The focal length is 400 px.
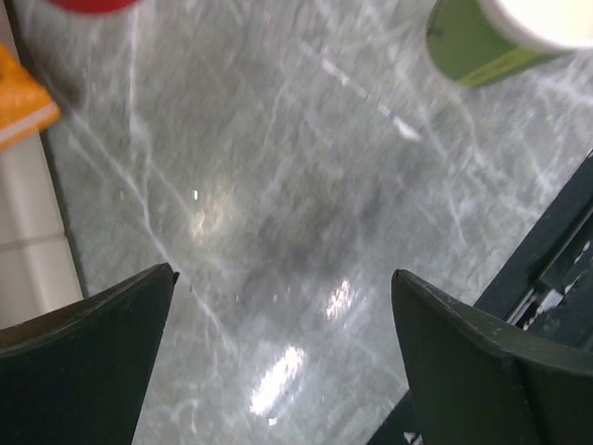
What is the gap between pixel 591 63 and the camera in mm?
279

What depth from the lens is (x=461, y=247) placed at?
28.0 centimetres

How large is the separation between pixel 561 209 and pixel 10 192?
1.203 feet

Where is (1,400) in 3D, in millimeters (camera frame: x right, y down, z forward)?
(-48, 29, 63)

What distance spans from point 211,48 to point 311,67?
69 mm

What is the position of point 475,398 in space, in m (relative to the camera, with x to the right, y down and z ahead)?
(0.037, 0.036, 0.079)

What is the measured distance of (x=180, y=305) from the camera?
273 millimetres

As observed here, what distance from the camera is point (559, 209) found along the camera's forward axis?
28.4 centimetres

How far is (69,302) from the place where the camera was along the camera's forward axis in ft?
0.818

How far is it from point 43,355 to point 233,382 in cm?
22.2

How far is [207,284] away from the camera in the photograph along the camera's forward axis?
274 millimetres

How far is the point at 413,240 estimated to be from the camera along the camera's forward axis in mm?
279

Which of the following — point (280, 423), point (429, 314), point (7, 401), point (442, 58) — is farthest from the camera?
point (280, 423)

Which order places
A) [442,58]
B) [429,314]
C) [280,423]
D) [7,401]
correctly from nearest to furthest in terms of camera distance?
1. [7,401]
2. [429,314]
3. [442,58]
4. [280,423]

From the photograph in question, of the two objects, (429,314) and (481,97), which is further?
(481,97)

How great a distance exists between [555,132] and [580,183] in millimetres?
42

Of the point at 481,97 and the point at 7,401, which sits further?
the point at 481,97

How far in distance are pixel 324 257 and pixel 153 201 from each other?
0.124 m

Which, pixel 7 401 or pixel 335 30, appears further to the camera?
pixel 335 30

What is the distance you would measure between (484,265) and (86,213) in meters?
0.282

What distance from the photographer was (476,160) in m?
0.278

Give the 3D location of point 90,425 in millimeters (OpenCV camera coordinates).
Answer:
(-48, 48, 91)

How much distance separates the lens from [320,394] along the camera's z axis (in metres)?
0.280
